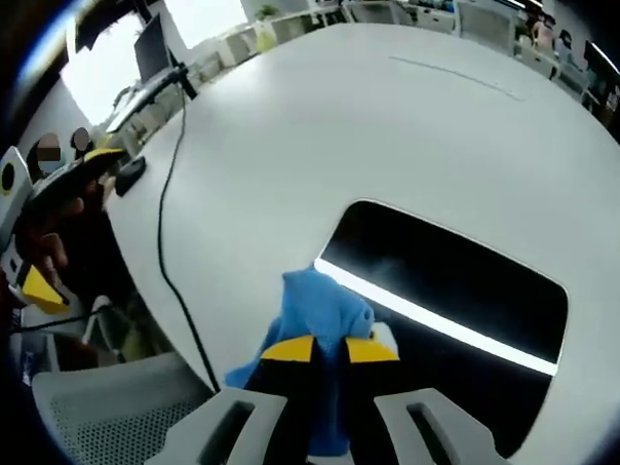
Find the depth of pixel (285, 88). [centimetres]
31.3cm
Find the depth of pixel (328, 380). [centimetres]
8.5cm
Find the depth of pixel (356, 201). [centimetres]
16.8cm
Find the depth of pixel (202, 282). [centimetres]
17.3cm
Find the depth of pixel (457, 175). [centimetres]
16.2cm
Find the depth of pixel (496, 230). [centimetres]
12.9cm
